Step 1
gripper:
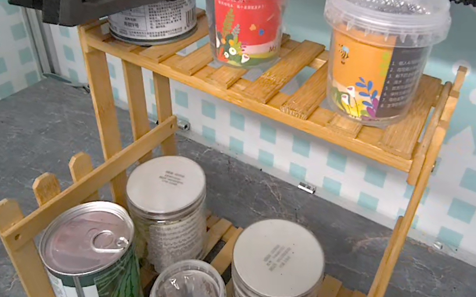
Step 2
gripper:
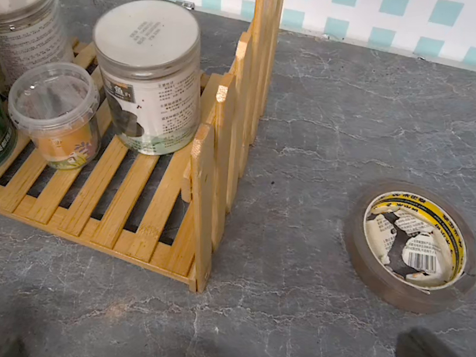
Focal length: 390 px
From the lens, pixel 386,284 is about 32 cm away.
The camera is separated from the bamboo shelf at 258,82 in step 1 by 28 cm.
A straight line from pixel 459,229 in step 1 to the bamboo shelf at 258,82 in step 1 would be 42 cm long.
